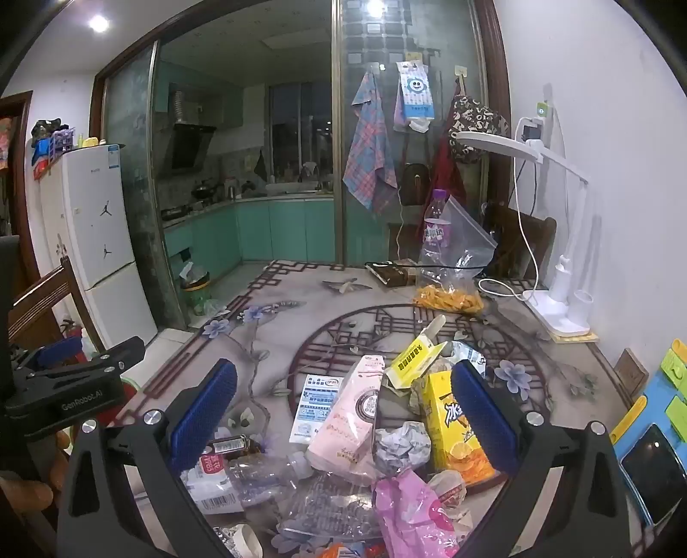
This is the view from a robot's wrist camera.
[INFO] measured distance the purple-labelled bottle at (436, 228) to the pink plastic bag at (408, 511): 539 mm
[INFO] the crumpled paper ball at (402, 444) depth from viewpoint: 238 mm
[INFO] nearest pick (the small yellow box at (413, 359), the patterned table at (301, 313)): The small yellow box
